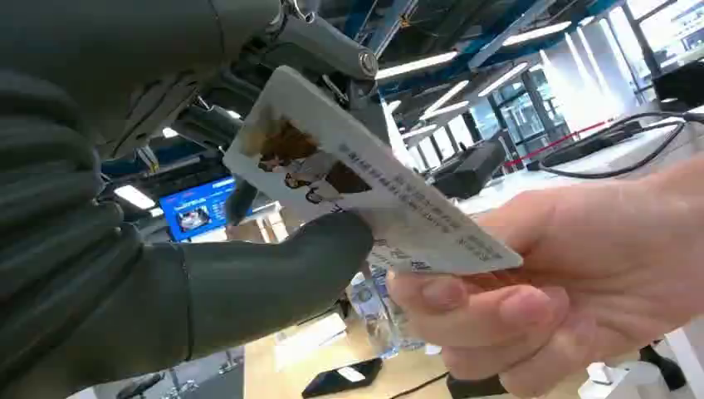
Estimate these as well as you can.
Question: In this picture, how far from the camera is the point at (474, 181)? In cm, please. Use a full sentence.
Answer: Relative to the camera, the point at (474, 181) sits at a depth of 46.9 centimeters.

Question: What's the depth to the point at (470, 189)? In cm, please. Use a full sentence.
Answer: Measured from the camera, the point at (470, 189) is 47.7 centimeters away.

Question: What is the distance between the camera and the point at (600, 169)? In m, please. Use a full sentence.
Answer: The point at (600, 169) lies at roughly 0.270 meters from the camera.

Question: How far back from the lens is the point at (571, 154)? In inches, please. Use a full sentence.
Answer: From the lens, the point at (571, 154) is about 13.1 inches away.

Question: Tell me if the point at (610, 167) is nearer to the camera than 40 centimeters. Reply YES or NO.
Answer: YES.

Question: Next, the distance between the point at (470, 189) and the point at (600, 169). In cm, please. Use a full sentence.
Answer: The distance of the point at (470, 189) from the point at (600, 169) is about 21.0 centimeters.

